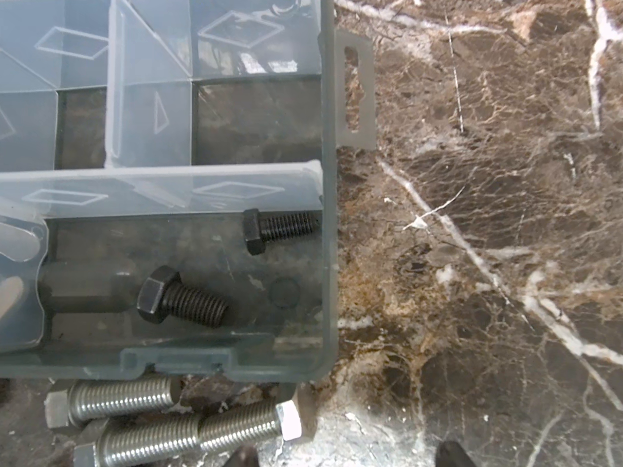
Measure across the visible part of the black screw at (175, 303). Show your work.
Actual span ≈ 3.4 cm
Edge pixels: (143, 284), (213, 327)
Span in pixels = √((213 - 143)² + (327 - 284)²) = 82 px
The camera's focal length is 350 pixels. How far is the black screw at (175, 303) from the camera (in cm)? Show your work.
Distance from the camera = focal length · actual span / span in pixels = 350 · 3.4 / 82 = 14.5 cm
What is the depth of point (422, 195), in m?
0.170
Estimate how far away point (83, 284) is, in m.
0.173
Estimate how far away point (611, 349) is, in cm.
15.8
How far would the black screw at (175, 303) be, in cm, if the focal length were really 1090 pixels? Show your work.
Distance from the camera = focal length · actual span / span in pixels = 1090 · 3.4 / 82 = 45.2 cm
